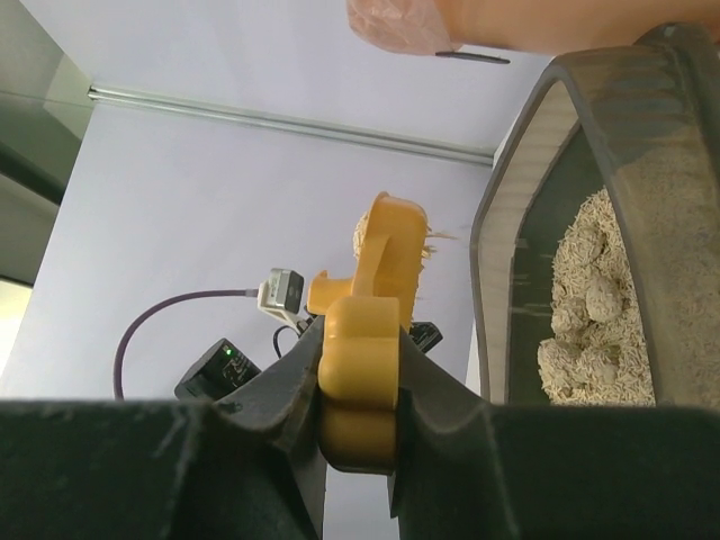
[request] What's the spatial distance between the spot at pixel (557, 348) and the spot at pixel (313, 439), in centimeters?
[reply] roughly 29.9 cm
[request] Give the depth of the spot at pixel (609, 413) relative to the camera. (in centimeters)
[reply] roughly 3.4 cm
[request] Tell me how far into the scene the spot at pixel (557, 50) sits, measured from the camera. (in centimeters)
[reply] roughly 27.8 cm
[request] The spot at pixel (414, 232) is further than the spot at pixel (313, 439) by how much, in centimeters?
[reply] roughly 12.3 cm
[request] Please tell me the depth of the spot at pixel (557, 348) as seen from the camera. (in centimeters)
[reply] roughly 34.2 cm
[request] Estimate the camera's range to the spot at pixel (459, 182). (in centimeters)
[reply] roughly 97.9 cm
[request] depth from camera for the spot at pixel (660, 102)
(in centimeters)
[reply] roughly 20.3 cm
